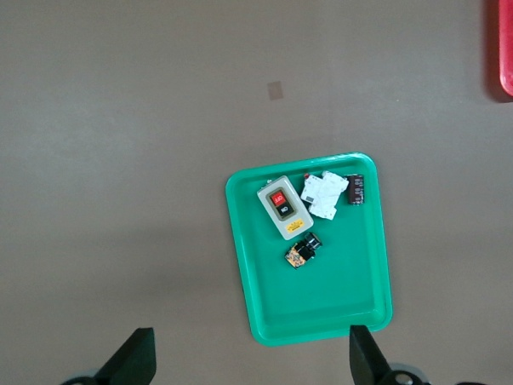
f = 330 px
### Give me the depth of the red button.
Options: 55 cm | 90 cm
55 cm

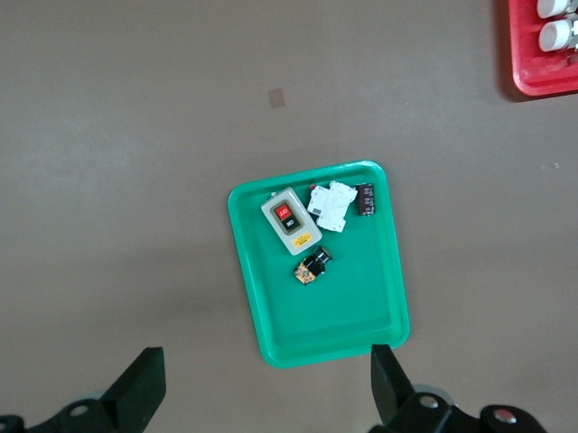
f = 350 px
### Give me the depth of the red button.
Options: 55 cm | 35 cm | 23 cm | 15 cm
55 cm

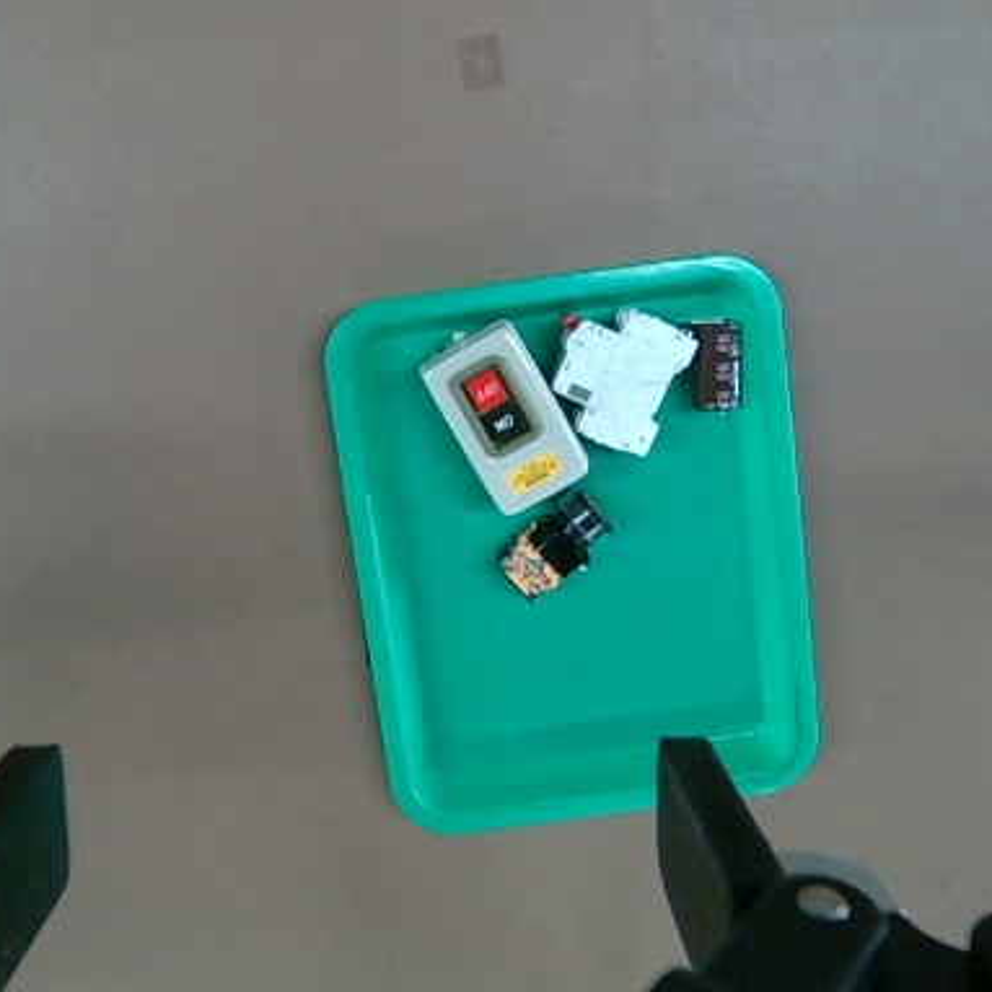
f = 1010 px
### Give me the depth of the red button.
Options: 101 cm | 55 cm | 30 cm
55 cm

